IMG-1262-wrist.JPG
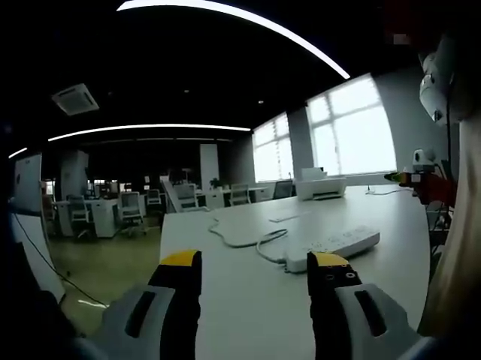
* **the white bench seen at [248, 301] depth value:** 0.2 m.
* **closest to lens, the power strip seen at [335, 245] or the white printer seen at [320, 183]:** The power strip.
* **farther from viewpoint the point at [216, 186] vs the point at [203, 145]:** The point at [203, 145].
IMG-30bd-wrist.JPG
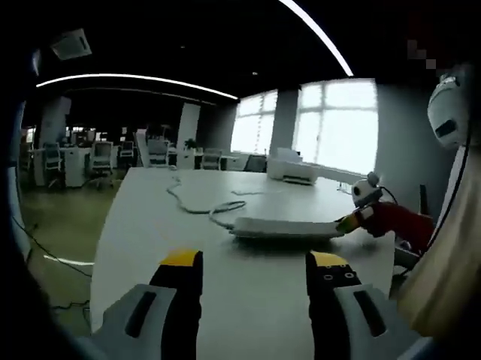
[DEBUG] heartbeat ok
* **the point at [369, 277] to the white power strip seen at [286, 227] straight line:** 0.2 m.
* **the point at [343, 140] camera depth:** 2.4 m.
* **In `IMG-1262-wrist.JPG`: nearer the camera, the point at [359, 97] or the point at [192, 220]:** The point at [192, 220].
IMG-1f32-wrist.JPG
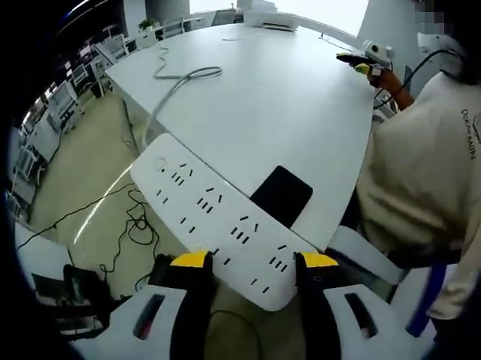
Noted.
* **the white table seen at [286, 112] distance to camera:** 0.2 m.
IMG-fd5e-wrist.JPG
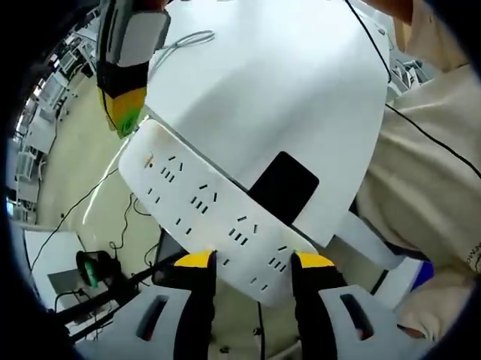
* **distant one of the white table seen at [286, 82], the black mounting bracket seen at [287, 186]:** The white table.
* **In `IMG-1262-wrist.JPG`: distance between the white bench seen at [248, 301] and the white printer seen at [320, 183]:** 1.2 m.
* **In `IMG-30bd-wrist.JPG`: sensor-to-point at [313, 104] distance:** 2.8 m.
